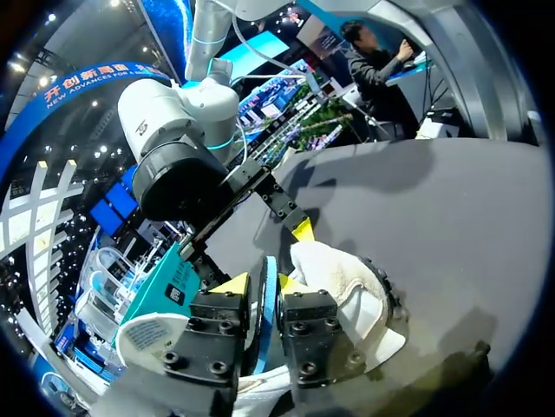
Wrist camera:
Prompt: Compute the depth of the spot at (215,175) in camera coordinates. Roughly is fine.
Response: roughly 15 cm

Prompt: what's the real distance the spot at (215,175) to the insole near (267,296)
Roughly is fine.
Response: roughly 11 cm

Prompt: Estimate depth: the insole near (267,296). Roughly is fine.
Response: roughly 9 cm

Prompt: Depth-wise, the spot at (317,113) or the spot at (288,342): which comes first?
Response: the spot at (288,342)

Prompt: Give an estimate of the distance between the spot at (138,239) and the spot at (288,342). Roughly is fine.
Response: roughly 640 cm

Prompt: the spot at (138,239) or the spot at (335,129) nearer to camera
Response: the spot at (335,129)

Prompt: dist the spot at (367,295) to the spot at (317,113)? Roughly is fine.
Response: roughly 255 cm

